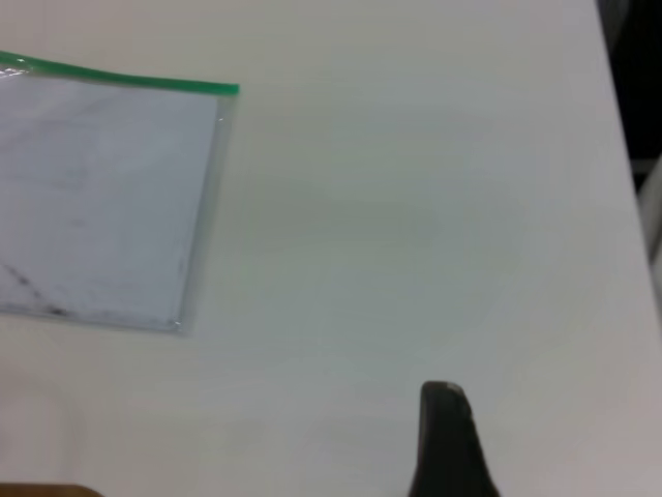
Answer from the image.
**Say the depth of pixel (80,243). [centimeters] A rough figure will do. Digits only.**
52

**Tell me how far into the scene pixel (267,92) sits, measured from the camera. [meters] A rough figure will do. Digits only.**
0.58

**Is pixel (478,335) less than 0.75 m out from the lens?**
yes

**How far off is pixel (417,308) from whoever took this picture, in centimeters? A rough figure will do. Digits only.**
51

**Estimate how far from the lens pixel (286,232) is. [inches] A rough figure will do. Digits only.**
21

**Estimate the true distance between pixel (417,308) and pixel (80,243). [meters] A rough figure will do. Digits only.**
0.28

